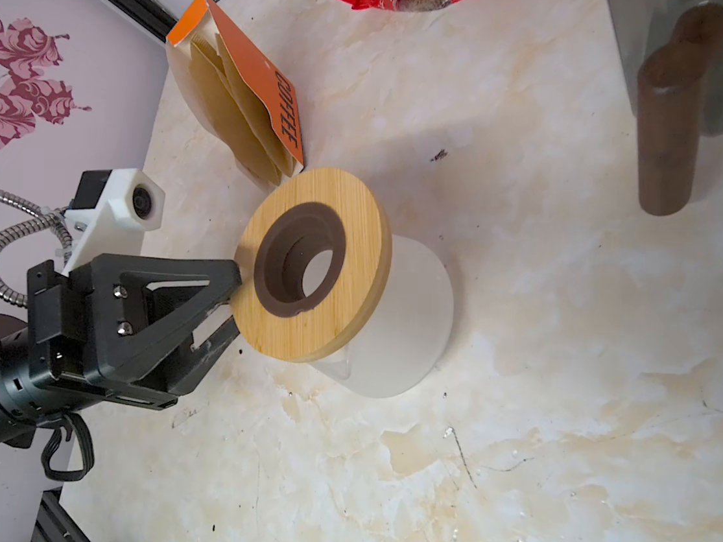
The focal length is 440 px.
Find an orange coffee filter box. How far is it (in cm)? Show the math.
Position in the image: (240, 98)
Edge pixels: (201, 124), (271, 62)
Size in the image = √((271 - 201)² + (124 - 62)²) = 94 px
True size ≈ 8.7 cm
Depth = focal length · true size / size in the image = 440 · 8.7 / 94 = 40.7 cm
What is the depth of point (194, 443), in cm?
43.7
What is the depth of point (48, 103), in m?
0.639
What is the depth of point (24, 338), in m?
0.250
